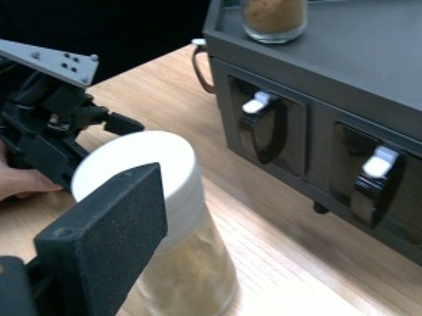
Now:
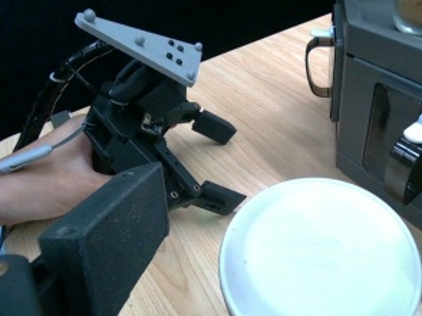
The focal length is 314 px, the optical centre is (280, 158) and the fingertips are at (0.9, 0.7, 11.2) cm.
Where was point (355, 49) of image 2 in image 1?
[215, 51]
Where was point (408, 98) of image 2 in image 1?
[247, 83]
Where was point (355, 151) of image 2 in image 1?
[232, 131]
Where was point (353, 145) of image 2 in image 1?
[230, 127]
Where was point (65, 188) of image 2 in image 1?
out of view
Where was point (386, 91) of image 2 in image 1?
[237, 80]
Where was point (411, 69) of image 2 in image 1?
[248, 62]
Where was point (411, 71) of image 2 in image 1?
[249, 63]
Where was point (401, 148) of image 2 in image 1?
[246, 119]
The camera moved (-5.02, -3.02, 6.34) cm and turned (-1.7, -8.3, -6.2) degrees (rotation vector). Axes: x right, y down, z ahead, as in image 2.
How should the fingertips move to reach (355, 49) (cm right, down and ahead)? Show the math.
In image 1: (215, 51)
Lens distortion: small
Without the rotation = (215, 51) rotated by (1.7, 8.3, 6.2) degrees = (273, 38)
Disparity in x = 273 - 355 = -82 px
Pixels from centre = 273 - 280 = -7 px
Depth = (focal length × move right - pixels from centre × move ahead) / disparity = (314 × (-5.02) - (-7) × 6.34) / (-82) = (-1576.28 - (-44.38)) / (-82) = -1531.9 / (-82) = 18.7 cm
Right of the camera = (x - centre x) × depth / focal length = (355 - 280) × 18.7 / 314 = 4.5 cm
Down from the camera = (y - centre y) × depth / focal length = (49 - 158) × 18.7 / 314 = -6.5 cm
From the fingertips = (right, down, depth) - fingertips = (4.5, -6.5, 18.7) - (0.9, 0.7, 11.2) = (3.6, -7.2, 7.5) cm
Would the fingertips close on that exact spot? no
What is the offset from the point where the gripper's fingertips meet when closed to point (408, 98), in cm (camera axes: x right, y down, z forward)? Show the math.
In image 1: (247, 83)
Lens distortion: small
Without the rotation = (247, 83) rotated by (1.7, 8.3, 6.2) degrees = (301, 73)
Disparity in x = 301 - 408 = -107 px
Pixels from centre = 301 - 280 = 21 px
Depth = (focal length × move right - pixels from centre × move ahead) / disparity = (314 × (-5.02) - 21 × 6.34) / (-107) = (-1576.28 - 133.14) / (-107) = -1709.42 / (-107) = 16.0 cm
Right of the camera = (x - centre x) × depth / focal length = (408 - 280) × 16.0 / 314 = 6.5 cm
Down from the camera = (y - centre y) × depth / focal length = (98 - 158) × 16.0 / 314 = -3.1 cm
From the fingertips = (right, down, depth) - fingertips = (6.5, -3.1, 16.0) - (0.9, 0.7, 11.2) = (5.6, -3.8, 4.8) cm
Would the fingertips close on that exact spot? no
